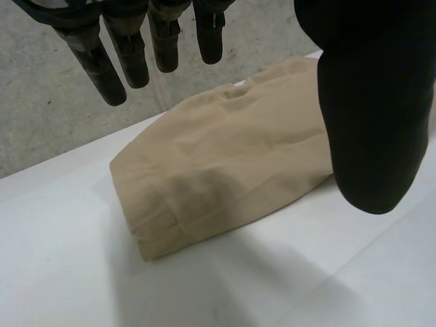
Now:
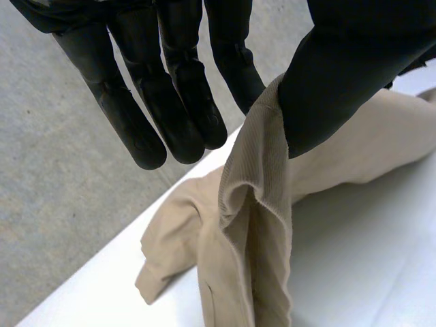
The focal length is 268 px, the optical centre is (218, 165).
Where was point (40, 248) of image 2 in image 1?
[2, 125]
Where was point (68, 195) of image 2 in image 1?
[48, 78]
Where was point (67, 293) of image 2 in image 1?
[17, 180]
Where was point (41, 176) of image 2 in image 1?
[22, 43]
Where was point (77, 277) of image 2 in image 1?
[34, 168]
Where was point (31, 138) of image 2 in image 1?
out of view
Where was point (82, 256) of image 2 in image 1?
[46, 151]
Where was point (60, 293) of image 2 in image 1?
[11, 179]
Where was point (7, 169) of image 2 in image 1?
out of view
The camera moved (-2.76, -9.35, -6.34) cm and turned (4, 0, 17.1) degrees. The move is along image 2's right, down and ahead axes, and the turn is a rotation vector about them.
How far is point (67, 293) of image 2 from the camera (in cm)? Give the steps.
Match in image 1: (17, 180)
Lens distortion: small
Corrected for the turn = (17, 180) rotated by (-4, 0, -17.1) degrees = (30, 258)
Shift in x = 30 - 67 = -37 px
Pixels from centre = 30 - 218 = -188 px
Depth = (focal length · move right - pixels from centre · move ahead) / shift = (268 · (-2.76) - (-188) · (-6.34)) / (-37) = (-739.68 - 1191.92) / (-37) = -1931.6 / (-37) = 52.2 cm
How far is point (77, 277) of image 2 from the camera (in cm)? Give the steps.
Match in image 1: (34, 168)
Lens distortion: small
Corrected for the turn = (34, 168) rotated by (-4, 0, -17.1) degrees = (44, 241)
Shift in y = 241 - 277 = -36 px
Pixels from centre = 241 - 165 = 76 px
Depth = (focal length · move down - pixels from centre · move ahead) / shift = (268 · (-9.35) - 76 · (-6.34)) / (-36) = (-2505.8 - (-481.84)) / (-36) = -2023.96 / (-36) = 56.2 cm
